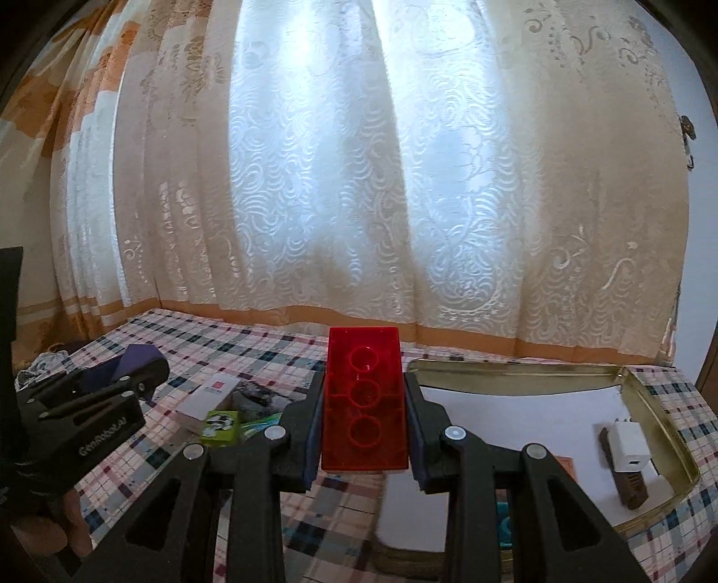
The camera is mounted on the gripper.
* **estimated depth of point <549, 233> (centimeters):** 28.2
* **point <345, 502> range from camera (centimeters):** 17.1
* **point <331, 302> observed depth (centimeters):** 42.3
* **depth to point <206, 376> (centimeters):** 31.8
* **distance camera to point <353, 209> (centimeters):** 33.8
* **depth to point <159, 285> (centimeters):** 51.9
